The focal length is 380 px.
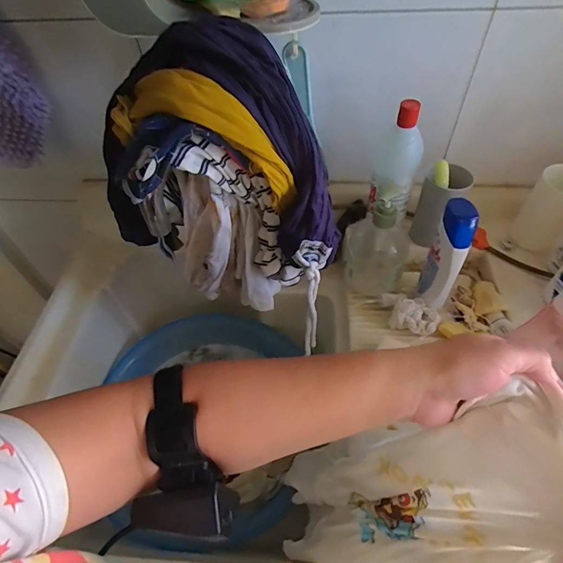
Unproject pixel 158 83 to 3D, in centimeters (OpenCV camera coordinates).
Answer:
(-10.1, -16.3, 31.0)

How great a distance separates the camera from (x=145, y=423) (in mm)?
264

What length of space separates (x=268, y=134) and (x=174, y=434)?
0.250 meters

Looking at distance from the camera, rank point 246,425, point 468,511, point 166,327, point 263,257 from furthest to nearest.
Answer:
point 166,327
point 263,257
point 468,511
point 246,425

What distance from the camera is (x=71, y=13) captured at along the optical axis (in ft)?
1.549

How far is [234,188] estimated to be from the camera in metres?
0.357

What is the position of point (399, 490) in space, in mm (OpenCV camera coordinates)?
(109, 194, 349)

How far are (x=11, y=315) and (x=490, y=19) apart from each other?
3.829 feet

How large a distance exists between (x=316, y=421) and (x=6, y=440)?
189mm

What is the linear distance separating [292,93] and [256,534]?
54.1 centimetres

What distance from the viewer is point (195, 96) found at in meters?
0.296

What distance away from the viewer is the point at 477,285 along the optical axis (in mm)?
566

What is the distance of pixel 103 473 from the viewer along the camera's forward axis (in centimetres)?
24.4

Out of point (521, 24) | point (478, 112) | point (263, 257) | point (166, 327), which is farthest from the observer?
point (166, 327)

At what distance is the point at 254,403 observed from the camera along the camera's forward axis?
0.844 feet

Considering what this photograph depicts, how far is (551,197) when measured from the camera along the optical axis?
0.549 meters

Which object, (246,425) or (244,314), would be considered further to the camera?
(244,314)

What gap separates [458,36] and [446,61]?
0.031 meters

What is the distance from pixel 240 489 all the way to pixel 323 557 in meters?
0.190

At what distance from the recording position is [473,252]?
0.594 metres

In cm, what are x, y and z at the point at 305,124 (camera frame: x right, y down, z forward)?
(2.1, -13.5, 32.2)

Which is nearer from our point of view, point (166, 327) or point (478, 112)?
point (478, 112)

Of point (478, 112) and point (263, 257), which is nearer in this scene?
point (263, 257)
